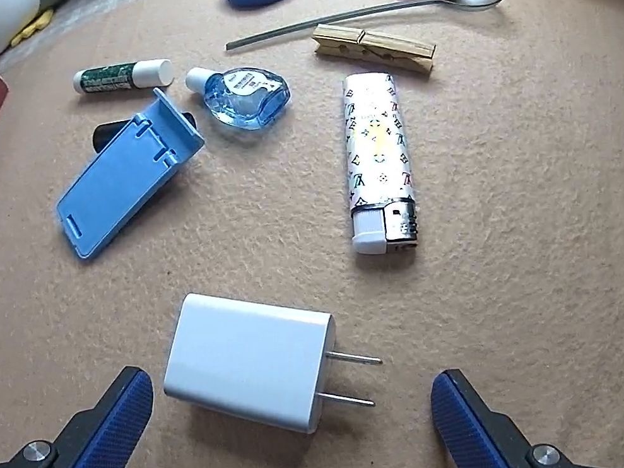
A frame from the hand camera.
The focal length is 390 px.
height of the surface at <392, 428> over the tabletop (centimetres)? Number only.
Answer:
0.0
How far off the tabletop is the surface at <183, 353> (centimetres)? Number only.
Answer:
2.3
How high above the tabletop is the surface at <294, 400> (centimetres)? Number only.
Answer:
2.3
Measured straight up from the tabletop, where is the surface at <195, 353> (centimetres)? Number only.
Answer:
2.3
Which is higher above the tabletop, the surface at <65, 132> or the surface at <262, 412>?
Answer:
surface at <262, 412>
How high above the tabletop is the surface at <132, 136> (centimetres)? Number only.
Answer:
1.8
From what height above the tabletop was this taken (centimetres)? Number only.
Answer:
12.8
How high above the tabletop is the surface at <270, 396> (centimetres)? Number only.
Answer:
2.3
